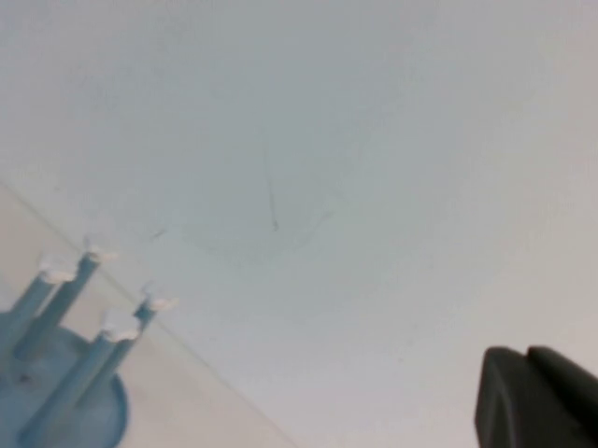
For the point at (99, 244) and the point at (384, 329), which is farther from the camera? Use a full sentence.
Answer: Of the point at (99, 244) and the point at (384, 329), the camera is farther from the point at (384, 329).
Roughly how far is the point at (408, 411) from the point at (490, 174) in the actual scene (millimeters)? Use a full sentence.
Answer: The straight-line distance between the point at (408, 411) and the point at (490, 174) is 278 mm.
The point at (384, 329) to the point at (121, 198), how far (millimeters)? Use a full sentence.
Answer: In the real scene, the point at (384, 329) and the point at (121, 198) are separated by 343 mm, point to point.
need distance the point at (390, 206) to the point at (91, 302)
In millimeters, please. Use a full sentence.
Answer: The distance from the point at (390, 206) to the point at (91, 302) is 348 mm.
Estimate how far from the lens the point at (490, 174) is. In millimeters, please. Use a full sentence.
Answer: The point at (490, 174) lies at roughly 574 mm from the camera.
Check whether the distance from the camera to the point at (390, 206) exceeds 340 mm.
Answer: Yes.
